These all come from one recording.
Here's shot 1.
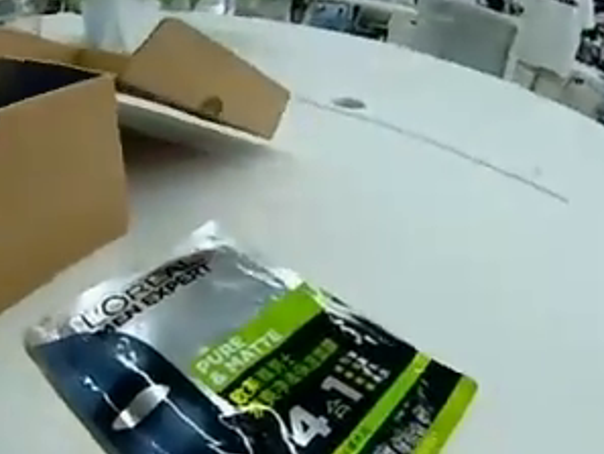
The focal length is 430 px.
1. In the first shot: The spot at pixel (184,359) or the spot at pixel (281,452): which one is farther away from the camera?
the spot at pixel (184,359)
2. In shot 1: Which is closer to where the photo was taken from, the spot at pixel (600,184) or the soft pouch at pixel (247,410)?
the soft pouch at pixel (247,410)
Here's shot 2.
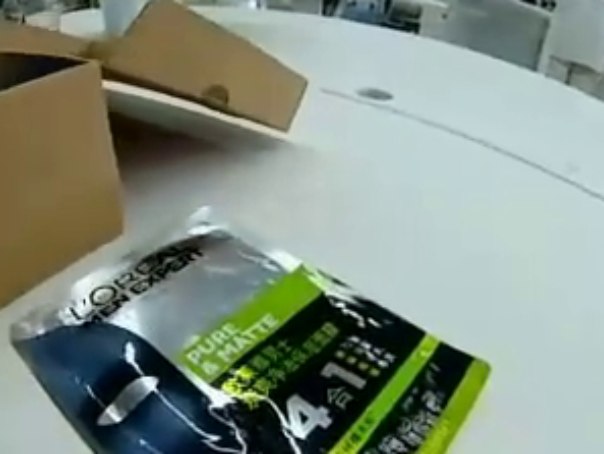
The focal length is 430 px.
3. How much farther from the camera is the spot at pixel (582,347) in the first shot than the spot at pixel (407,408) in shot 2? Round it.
6 cm
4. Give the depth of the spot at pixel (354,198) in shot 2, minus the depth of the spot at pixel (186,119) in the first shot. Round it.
-13 cm
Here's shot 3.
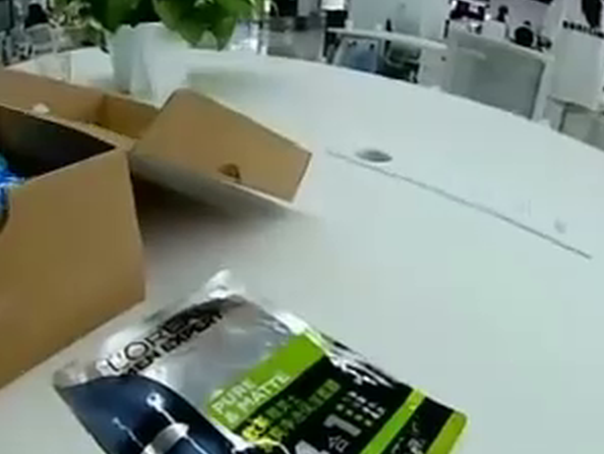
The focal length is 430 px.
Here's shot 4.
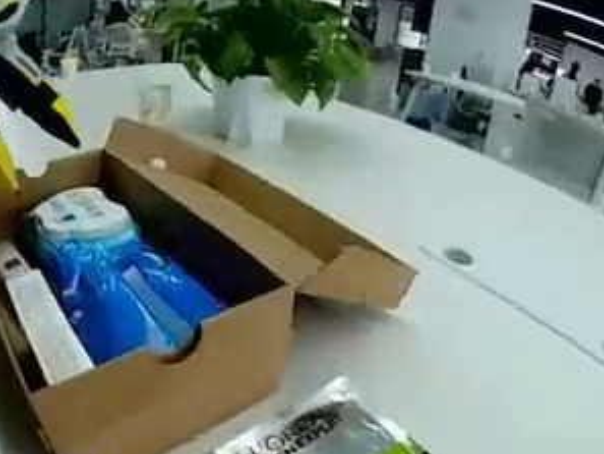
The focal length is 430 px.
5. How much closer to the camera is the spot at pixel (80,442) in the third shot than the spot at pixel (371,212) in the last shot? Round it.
42 cm
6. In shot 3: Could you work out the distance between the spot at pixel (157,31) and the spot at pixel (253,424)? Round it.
66 cm
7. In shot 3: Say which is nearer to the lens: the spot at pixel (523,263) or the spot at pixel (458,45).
the spot at pixel (523,263)
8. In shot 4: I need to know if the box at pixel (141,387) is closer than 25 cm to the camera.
yes
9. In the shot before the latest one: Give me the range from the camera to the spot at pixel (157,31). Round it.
64 cm
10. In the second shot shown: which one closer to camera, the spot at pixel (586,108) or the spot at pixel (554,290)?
the spot at pixel (554,290)
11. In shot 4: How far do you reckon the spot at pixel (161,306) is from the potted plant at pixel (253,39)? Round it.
53 cm
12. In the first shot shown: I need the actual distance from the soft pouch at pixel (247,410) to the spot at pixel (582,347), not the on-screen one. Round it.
18 cm
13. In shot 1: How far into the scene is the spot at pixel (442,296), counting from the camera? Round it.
21 cm
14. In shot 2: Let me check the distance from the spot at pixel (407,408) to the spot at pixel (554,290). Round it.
12 cm
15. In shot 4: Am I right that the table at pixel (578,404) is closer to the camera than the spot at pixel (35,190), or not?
yes
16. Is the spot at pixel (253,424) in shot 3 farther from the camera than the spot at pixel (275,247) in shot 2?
no
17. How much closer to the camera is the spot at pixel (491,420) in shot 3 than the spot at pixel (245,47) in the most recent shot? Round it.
44 cm
